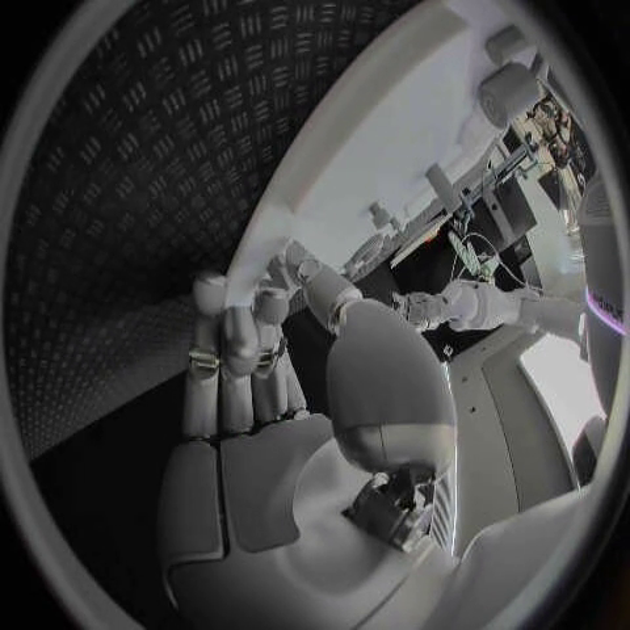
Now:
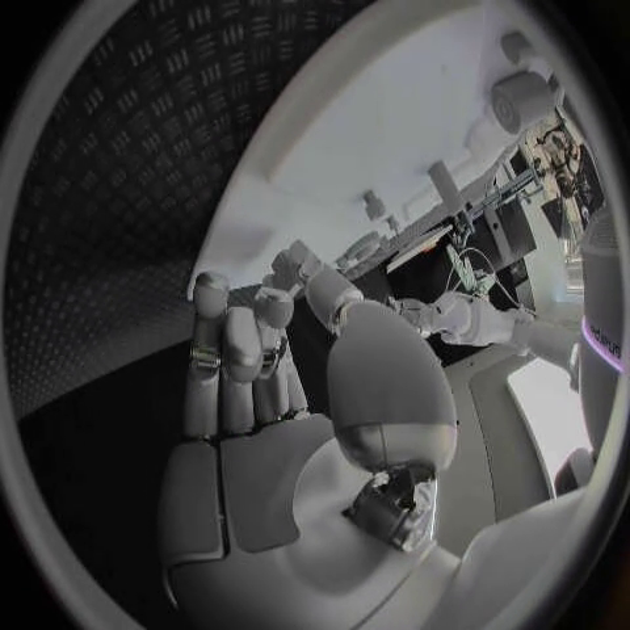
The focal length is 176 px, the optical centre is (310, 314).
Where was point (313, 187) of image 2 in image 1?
[327, 209]
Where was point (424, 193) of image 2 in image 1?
[423, 192]
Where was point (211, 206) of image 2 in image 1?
[236, 235]
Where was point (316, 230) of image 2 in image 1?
[327, 242]
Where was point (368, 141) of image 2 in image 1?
[372, 164]
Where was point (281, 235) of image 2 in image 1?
hidden
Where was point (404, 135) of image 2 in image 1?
[403, 152]
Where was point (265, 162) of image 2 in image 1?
[287, 194]
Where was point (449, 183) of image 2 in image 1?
[444, 181]
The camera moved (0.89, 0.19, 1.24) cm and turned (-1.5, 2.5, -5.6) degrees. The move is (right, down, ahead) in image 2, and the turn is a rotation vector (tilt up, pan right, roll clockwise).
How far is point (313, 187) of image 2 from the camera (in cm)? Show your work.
Same point in image 1: (327, 209)
Lens distortion: too large to triangulate
Depth ≈ 7.7 cm
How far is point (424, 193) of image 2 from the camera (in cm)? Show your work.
Same point in image 1: (423, 192)
Lens distortion: too large to triangulate
Depth ≈ 18.3 cm
